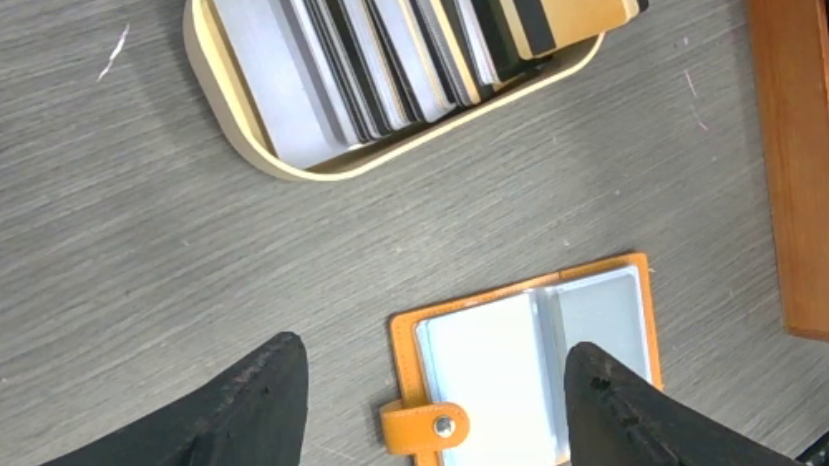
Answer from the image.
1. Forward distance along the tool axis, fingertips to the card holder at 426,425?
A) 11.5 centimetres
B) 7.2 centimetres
B)
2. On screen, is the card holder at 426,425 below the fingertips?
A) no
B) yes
B)
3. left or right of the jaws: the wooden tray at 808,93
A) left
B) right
B)
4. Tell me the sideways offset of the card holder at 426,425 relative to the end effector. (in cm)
left: 0.5 centimetres
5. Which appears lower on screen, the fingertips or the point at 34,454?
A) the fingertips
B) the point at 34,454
B)
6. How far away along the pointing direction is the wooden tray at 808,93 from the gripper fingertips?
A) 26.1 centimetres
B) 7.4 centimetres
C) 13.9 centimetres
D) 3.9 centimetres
A)
